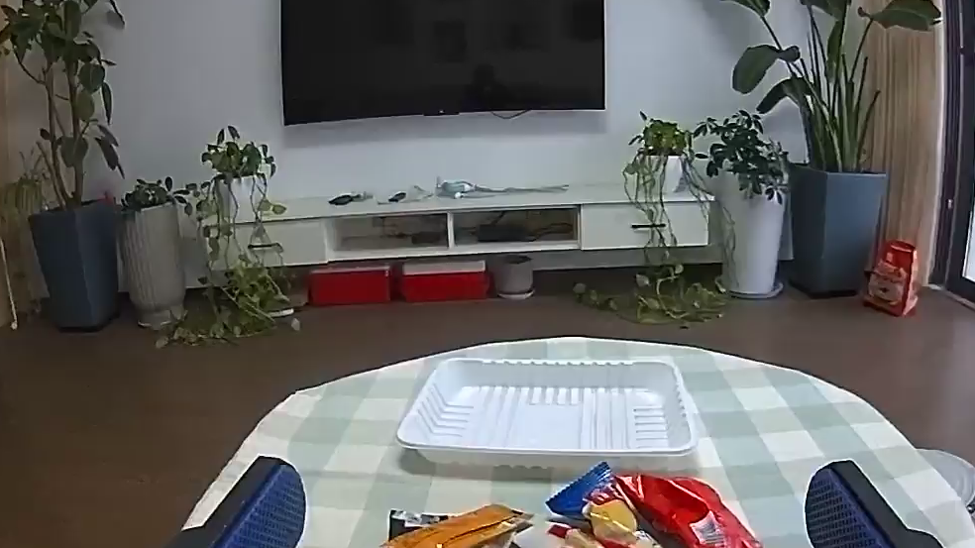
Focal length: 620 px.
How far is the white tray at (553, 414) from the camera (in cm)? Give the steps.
Physical size ≈ 29.2 cm
Edge pixels: (406, 413), (694, 415)
Apparent size = √((694 - 406)² + (415 - 413)²) = 288 px
Depth = focal length · physical size / apparent size = 620 · 29.2 / 288 = 62.9 cm
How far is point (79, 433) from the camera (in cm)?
141.1
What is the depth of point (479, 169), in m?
2.567
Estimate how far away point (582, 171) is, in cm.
261.5
